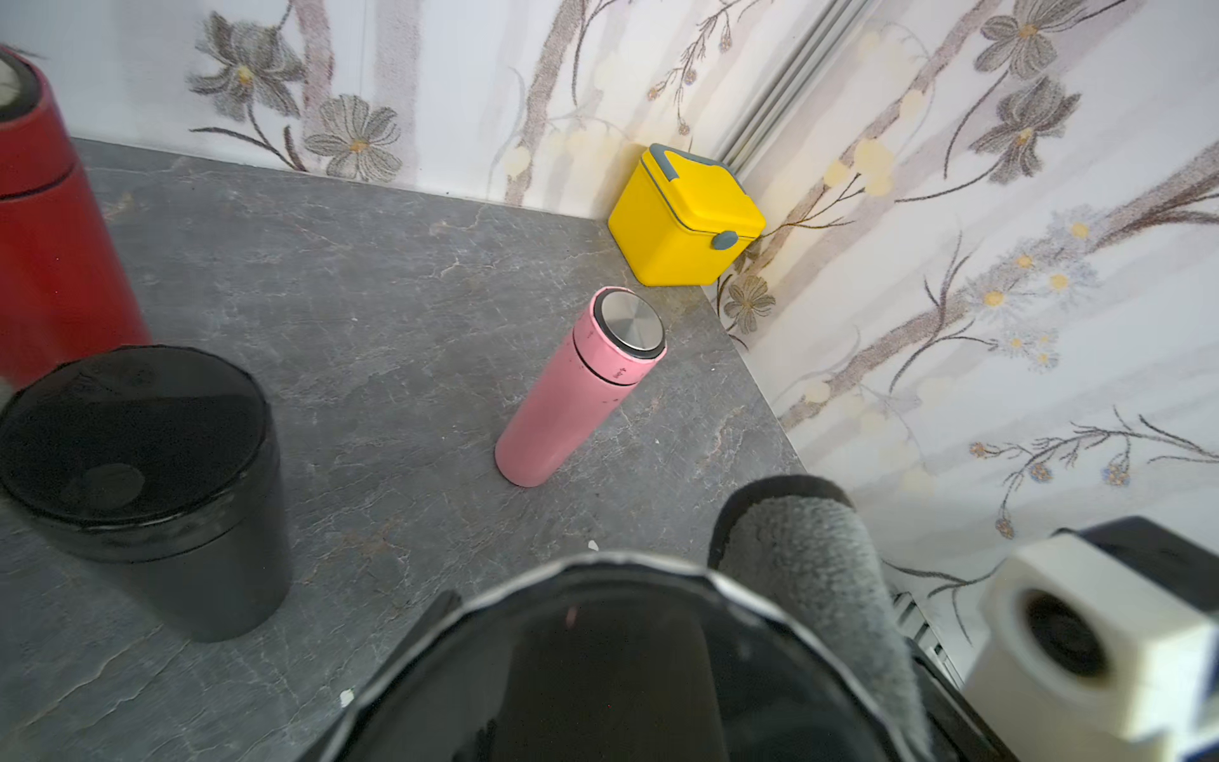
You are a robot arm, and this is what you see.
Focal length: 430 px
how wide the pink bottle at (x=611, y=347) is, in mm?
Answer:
59 mm
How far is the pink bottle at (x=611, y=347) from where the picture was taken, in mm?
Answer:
280 mm
